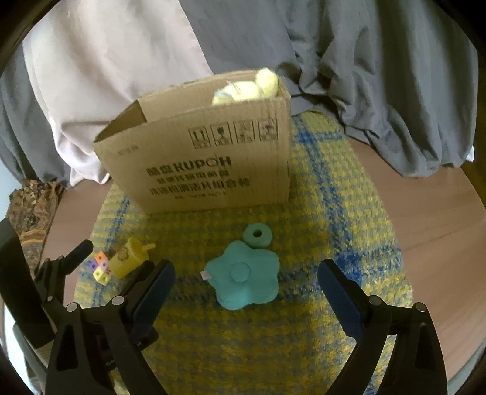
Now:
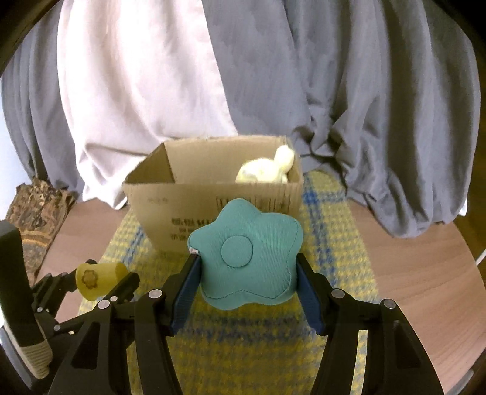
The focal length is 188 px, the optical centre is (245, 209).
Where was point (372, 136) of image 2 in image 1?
[365, 72]
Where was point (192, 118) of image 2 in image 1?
[167, 73]
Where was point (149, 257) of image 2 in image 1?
[136, 223]
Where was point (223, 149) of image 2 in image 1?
[200, 93]
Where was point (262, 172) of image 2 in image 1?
[239, 91]
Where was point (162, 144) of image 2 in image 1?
[136, 101]
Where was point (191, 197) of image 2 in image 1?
[161, 136]
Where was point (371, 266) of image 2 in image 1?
[384, 206]
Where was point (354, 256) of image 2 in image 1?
[363, 195]
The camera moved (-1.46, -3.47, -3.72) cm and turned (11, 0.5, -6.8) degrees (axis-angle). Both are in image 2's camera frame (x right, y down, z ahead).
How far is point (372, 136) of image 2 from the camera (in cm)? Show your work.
In image 1: (365, 72)
Lens distortion: too large to triangulate
Depth by eye ≈ 34.8 cm
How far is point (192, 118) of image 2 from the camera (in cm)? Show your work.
In image 1: (167, 73)
Lens distortion: too large to triangulate
Depth by eye ≈ 37.7 cm
